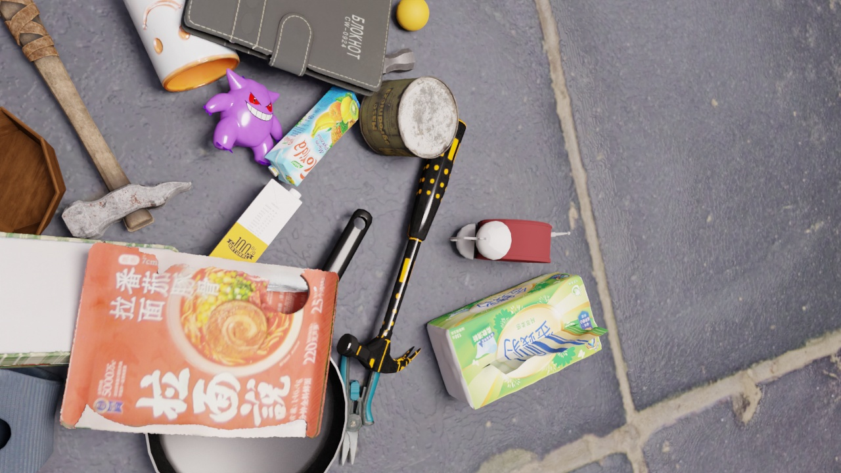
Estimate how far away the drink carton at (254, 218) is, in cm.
65.0
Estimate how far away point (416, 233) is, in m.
0.697
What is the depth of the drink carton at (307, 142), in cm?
67.1
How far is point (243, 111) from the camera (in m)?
0.623
